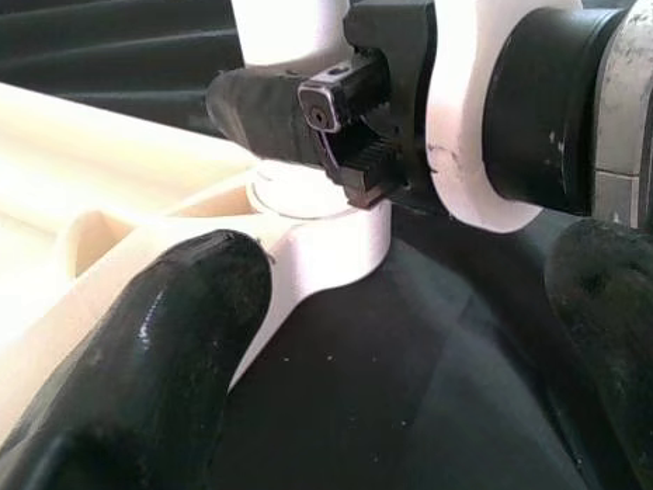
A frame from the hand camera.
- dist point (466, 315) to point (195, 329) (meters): 0.18
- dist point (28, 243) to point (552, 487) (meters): 0.25
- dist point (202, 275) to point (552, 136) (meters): 0.07
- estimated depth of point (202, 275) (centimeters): 8
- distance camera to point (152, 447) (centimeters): 6
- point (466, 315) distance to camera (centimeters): 23
